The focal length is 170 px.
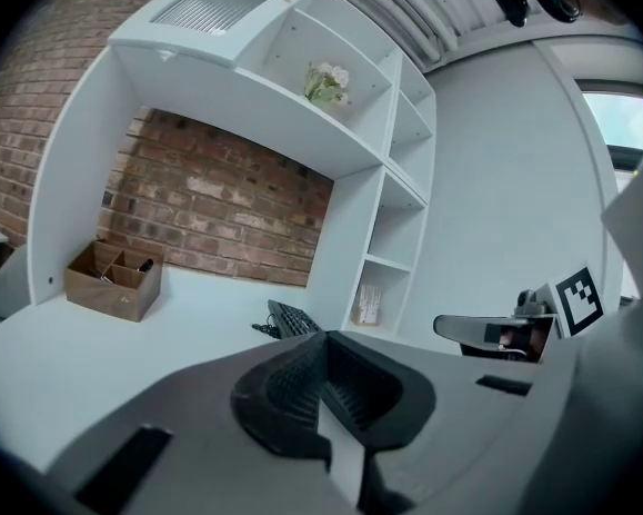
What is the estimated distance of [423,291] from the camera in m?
0.55

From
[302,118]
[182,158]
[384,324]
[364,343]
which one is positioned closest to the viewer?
[364,343]

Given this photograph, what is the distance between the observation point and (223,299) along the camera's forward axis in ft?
1.54

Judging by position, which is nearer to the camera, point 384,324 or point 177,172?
point 177,172

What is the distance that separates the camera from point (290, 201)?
614 mm

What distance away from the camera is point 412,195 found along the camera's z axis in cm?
50.4

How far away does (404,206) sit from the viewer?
2.018 feet

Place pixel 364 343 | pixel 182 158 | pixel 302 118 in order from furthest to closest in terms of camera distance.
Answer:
pixel 182 158, pixel 302 118, pixel 364 343

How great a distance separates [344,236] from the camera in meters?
0.49

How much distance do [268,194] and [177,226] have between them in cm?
32.6

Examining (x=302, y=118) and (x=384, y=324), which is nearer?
(x=302, y=118)

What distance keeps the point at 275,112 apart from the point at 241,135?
0.617ft

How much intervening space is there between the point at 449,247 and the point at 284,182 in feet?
2.13

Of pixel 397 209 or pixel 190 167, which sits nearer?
pixel 190 167

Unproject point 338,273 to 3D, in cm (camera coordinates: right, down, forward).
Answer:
(4.9, 4.6, 48.6)

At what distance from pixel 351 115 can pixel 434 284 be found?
0.73 meters

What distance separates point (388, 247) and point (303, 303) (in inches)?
15.97

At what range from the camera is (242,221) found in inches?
21.27

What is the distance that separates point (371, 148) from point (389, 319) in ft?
1.89

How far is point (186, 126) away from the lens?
1.216ft

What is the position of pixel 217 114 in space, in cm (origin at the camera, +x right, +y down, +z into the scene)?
(-27.9, -37.7, 31.6)

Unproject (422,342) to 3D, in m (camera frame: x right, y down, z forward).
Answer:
(0.360, 0.306, 0.515)

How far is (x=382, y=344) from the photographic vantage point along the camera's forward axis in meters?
0.09
